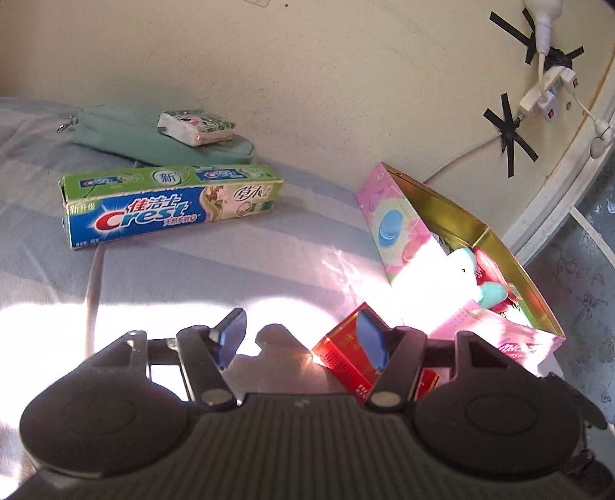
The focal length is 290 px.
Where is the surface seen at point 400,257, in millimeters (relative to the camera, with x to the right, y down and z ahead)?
(104, 11, 286)

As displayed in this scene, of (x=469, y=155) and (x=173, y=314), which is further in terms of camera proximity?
(x=469, y=155)

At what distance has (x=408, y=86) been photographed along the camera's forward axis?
0.352 metres

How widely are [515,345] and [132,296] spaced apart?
0.353m

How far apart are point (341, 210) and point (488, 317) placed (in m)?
0.230

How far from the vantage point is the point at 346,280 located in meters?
0.259

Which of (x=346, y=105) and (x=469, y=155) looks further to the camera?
(x=469, y=155)

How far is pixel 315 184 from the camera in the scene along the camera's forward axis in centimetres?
40.1

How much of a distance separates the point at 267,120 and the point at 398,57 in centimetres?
20.8

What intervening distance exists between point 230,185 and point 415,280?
18.6 centimetres

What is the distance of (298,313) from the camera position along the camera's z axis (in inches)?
8.09

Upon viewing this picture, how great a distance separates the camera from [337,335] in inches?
6.67

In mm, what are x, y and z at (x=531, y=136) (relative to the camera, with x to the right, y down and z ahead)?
(484, -233, 422)

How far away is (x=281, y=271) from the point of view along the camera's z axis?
0.231 metres

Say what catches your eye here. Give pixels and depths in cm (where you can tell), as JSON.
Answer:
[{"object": "sunlit striped bedcover", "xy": [238, 254], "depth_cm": 22.3}, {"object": "white cable", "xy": [462, 157]}, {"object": "small tissue pack", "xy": [196, 127], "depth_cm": 23.1}]

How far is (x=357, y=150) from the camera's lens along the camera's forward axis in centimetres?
41.9

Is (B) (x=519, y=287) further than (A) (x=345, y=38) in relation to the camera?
Yes

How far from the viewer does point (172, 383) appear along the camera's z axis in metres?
0.121
